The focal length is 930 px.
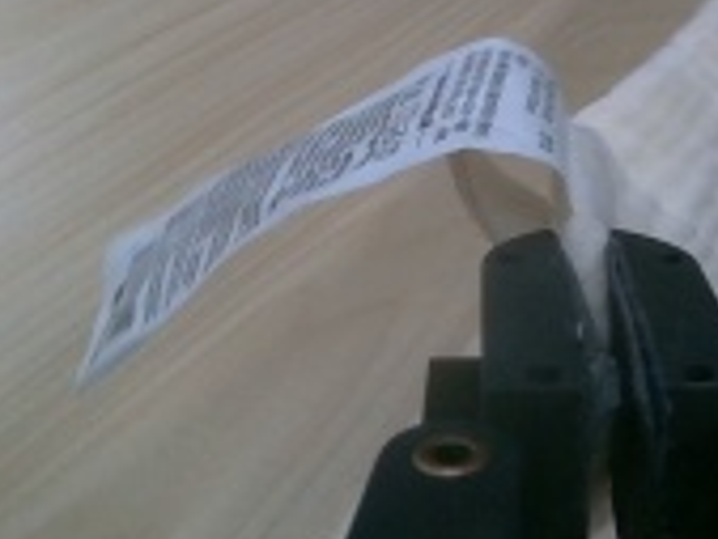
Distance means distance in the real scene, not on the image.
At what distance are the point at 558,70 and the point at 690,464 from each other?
261 millimetres

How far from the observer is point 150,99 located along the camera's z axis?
30.0 cm

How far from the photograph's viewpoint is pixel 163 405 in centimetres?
22.5

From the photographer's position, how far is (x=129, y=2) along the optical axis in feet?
1.102

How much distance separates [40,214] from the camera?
26.6 centimetres

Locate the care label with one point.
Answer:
(325, 180)

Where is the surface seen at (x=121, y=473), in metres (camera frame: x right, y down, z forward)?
(-0.051, 0.045, 0.214)

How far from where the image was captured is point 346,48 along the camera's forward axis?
0.320 m

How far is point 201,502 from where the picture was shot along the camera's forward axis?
208 mm

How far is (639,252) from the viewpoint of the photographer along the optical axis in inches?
3.73

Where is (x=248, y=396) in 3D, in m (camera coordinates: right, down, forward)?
(-0.025, 0.030, 0.226)

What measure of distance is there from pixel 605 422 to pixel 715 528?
0.76 inches

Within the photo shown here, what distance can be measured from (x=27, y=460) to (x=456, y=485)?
0.561 feet

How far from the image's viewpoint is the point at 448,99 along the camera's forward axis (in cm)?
9.9

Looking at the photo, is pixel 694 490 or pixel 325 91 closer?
pixel 694 490

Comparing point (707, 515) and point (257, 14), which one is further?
point (257, 14)

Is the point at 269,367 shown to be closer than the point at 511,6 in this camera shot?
Yes

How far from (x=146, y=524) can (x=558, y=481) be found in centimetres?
14.9
